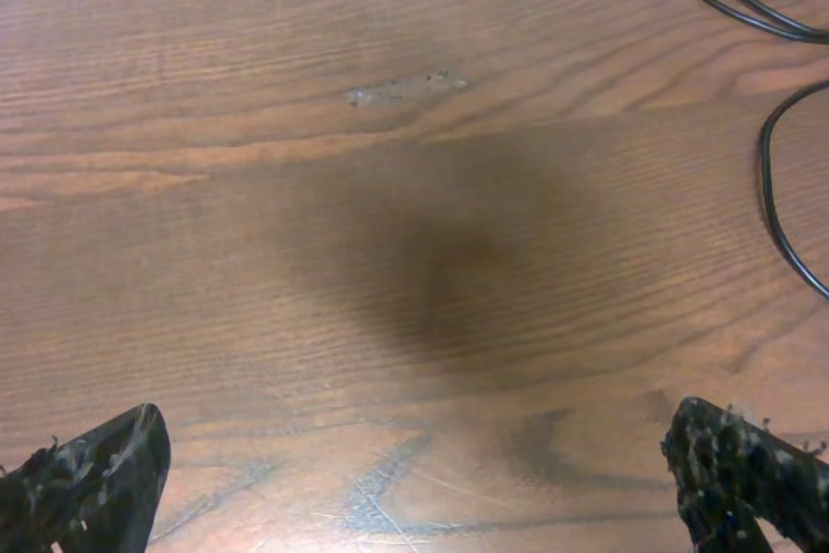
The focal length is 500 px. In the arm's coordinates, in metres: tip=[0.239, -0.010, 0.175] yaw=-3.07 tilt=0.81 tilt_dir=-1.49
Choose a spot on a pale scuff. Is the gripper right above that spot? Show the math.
Pale scuff: pixel (406, 89)
Spot straight below the gripper: (411, 468)
Offset right in the image ~ -0.006 m
Offset up in the image ~ 0.243 m
Image right, in the arm's axes = (cos(yaw), sin(yaw)) = (cos(-3.07), sin(-3.07)) = (-0.997, -0.072)
Image up, in the arm's axes = (-sin(yaw), cos(yaw)) = (0.072, -0.997)
Move = offset right * image right + offset up * image up = -0.006 * (-0.997, -0.072) + 0.243 * (0.072, -0.997) = (0.023, -0.242) m
Goal = tip + move = (0.239, -0.010) + (0.023, -0.242) = (0.262, -0.252) m
Distance to move = sqrt(0.023**2 + (-0.242)**2) = 0.243 m
Lined up (within 0.02 m)? 0.243 >= 0.02, so no
